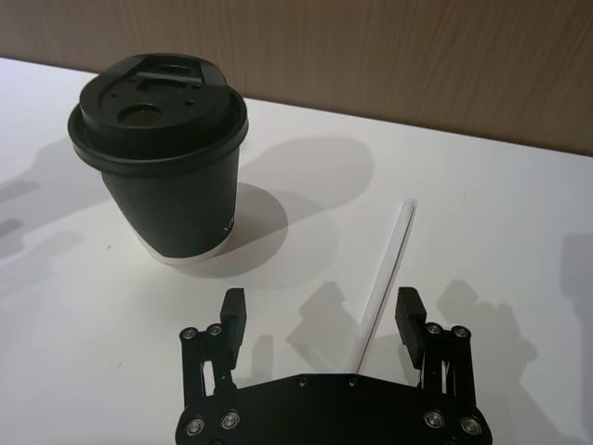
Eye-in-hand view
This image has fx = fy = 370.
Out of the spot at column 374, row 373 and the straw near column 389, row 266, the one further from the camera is the straw near column 389, row 266.
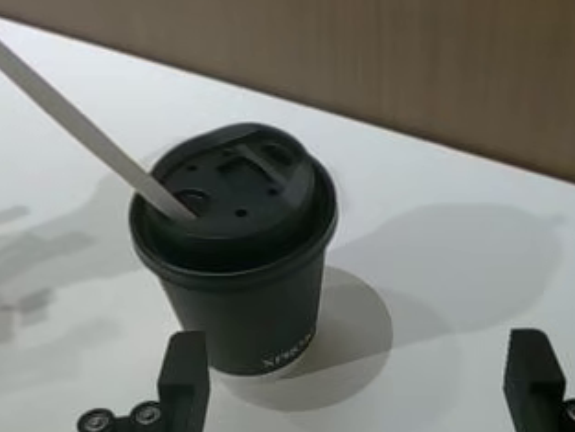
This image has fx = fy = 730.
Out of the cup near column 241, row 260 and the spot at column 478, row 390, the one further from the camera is the spot at column 478, row 390.
